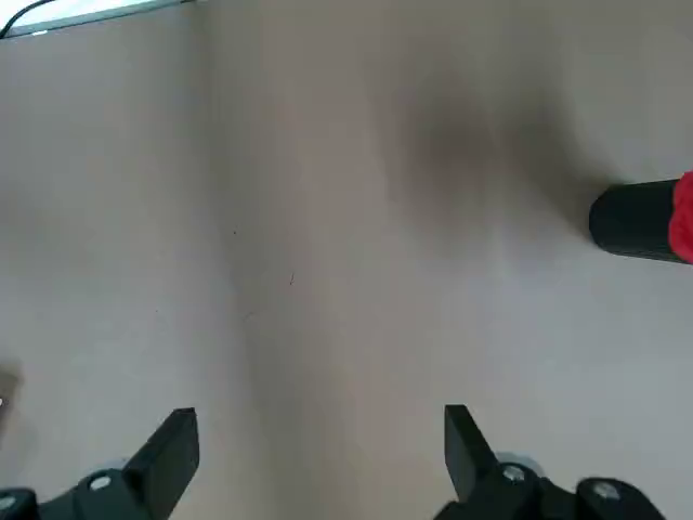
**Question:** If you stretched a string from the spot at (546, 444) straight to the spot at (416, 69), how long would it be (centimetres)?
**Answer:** 55.5 centimetres

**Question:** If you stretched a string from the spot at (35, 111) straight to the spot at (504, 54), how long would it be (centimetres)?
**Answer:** 62.2 centimetres

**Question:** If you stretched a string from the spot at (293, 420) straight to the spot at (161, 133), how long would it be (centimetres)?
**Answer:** 43.3 centimetres

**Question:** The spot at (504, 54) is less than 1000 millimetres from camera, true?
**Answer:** Yes

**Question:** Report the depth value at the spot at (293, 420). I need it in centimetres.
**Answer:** 59.4 centimetres

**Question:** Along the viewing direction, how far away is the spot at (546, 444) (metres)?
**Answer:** 0.601 metres

